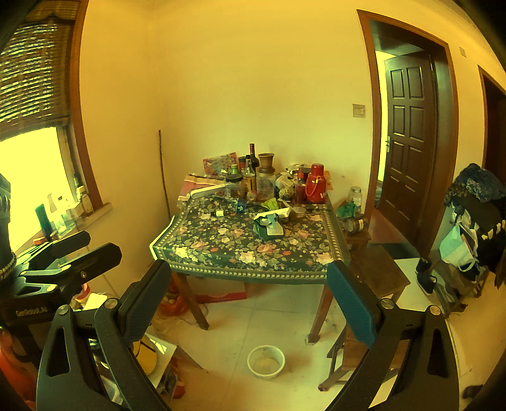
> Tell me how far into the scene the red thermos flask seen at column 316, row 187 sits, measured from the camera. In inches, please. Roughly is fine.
35 inches
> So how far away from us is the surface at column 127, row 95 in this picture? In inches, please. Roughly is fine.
36 inches
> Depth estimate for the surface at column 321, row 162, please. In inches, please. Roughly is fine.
45 inches
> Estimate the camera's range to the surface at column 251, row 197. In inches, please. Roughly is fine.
40 inches
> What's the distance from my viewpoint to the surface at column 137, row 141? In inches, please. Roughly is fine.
43 inches
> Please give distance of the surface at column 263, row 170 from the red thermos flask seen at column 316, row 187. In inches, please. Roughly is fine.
11 inches
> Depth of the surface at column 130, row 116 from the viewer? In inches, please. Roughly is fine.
39 inches
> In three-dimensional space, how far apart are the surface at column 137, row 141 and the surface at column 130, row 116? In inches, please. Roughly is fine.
7 inches
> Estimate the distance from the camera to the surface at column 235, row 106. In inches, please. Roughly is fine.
44 inches
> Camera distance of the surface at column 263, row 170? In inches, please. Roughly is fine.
38 inches
